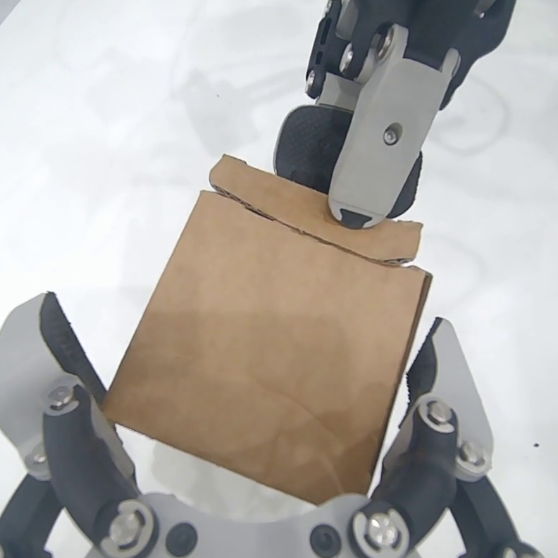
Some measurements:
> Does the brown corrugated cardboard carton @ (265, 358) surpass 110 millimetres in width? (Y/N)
N
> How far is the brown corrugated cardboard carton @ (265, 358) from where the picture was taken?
The brown corrugated cardboard carton @ (265, 358) sits about 0.098 metres away.
